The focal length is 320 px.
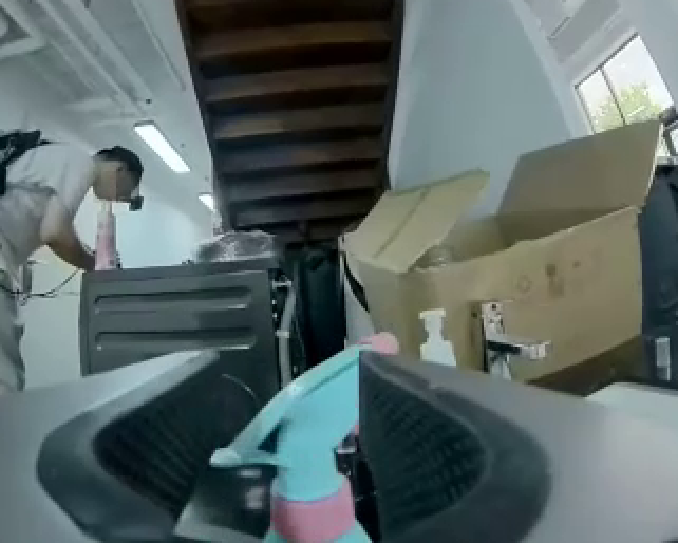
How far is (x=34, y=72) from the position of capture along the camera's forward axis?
1329 mm

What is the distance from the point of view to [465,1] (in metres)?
1.064

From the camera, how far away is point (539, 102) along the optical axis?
0.921 m

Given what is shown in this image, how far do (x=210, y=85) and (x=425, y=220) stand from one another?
1614mm

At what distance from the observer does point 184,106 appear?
2357mm

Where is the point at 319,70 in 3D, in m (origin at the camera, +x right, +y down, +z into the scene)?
(-0.083, -1.167, 1.628)

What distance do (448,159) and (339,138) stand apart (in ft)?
2.670

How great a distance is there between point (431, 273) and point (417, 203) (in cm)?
28.9

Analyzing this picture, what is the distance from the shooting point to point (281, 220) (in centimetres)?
240.5

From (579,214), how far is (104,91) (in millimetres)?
2781

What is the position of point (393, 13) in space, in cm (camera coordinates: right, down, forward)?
(35.4, -136.9, 138.8)

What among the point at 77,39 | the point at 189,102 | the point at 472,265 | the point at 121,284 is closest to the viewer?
the point at 472,265

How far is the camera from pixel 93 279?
0.663m

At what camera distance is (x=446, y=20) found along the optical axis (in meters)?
1.244

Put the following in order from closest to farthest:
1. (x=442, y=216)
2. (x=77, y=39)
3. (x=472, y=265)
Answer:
(x=472, y=265) → (x=442, y=216) → (x=77, y=39)

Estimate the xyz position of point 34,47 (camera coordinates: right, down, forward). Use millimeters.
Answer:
(-1688, -1184, 995)

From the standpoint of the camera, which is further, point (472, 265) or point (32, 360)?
point (32, 360)

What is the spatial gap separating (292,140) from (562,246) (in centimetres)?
184.4

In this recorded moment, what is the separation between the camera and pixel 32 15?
853mm

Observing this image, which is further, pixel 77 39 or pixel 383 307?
pixel 77 39

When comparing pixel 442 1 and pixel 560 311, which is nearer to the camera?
pixel 560 311

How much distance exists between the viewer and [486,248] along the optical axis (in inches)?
40.72

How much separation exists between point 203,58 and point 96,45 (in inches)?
30.18
